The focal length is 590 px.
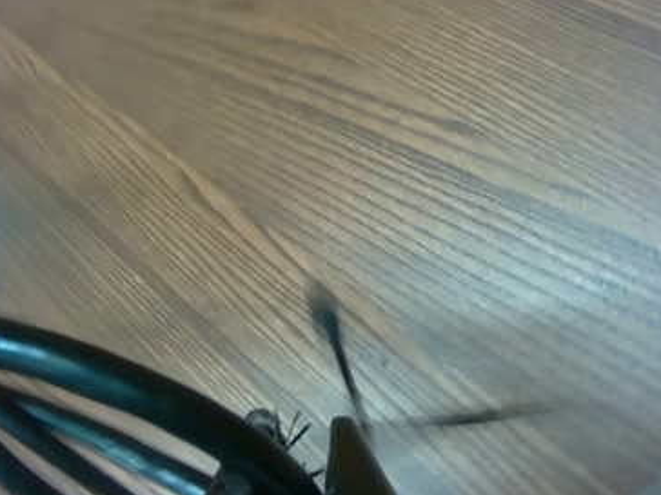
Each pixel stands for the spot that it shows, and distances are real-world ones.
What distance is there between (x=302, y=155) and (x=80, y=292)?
191mm

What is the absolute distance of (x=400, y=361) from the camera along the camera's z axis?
0.340 metres

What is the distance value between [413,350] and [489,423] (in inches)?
2.18

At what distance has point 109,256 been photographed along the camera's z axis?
41.8 centimetres

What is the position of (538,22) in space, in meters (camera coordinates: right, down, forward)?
(0.121, -0.131, 0.340)

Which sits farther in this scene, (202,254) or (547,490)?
(202,254)

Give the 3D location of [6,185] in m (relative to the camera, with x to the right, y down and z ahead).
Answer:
(-0.259, -0.049, 0.463)

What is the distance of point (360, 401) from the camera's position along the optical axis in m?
0.344

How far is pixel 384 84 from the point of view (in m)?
0.367

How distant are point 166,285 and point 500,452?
0.765 ft

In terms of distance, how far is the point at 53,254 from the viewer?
43.6 centimetres

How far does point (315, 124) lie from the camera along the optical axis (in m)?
0.379

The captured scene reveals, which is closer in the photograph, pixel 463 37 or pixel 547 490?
pixel 547 490

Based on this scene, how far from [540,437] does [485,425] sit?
0.028 metres

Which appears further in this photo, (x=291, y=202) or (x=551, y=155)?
(x=291, y=202)

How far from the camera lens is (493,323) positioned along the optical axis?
0.326 m

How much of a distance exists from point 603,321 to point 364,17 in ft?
0.767

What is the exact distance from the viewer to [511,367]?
0.320 metres

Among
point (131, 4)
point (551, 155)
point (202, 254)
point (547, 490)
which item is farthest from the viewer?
point (131, 4)

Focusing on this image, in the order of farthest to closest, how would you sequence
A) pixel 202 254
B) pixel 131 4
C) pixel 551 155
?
pixel 131 4 → pixel 202 254 → pixel 551 155

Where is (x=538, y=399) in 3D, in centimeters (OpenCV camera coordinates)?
(10.9, 8.0, 31.3)

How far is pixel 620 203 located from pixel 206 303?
253 mm

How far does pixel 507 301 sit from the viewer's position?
32.5 cm
